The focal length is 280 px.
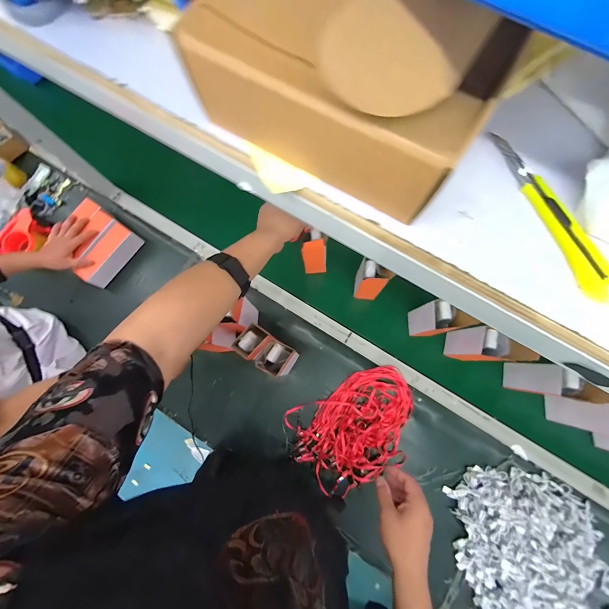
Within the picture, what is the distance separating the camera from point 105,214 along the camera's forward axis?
782 mm

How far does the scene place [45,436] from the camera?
8.53 inches

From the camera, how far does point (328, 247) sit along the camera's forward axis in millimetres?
778

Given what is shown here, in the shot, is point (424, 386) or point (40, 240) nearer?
point (424, 386)

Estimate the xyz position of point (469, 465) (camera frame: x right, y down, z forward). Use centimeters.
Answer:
(40.4, 39.5, 67.8)

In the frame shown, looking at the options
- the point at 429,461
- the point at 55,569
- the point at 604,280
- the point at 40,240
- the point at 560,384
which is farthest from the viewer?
the point at 40,240

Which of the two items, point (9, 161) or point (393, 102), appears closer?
point (393, 102)

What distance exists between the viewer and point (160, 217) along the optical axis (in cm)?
99.2

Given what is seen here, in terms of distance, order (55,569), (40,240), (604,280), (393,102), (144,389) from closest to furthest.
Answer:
1. (393,102)
2. (55,569)
3. (604,280)
4. (144,389)
5. (40,240)

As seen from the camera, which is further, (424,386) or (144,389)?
(424,386)

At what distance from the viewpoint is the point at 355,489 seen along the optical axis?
0.663m

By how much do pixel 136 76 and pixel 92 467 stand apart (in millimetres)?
470

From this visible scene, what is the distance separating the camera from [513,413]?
827 mm

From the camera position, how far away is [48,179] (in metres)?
0.884

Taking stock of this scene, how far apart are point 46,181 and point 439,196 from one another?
3.827 feet

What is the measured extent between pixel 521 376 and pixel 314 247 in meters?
0.587

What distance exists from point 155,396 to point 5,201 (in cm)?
96.1

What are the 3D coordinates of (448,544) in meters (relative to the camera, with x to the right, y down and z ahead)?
(0.331, 0.553, 0.639)

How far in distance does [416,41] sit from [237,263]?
0.316 m

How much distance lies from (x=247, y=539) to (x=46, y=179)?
1.157m

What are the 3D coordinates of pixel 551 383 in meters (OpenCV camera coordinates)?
(0.513, 0.164, 0.576)

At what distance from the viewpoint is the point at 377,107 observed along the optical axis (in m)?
0.151

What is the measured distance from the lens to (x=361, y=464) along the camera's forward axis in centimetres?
66.4
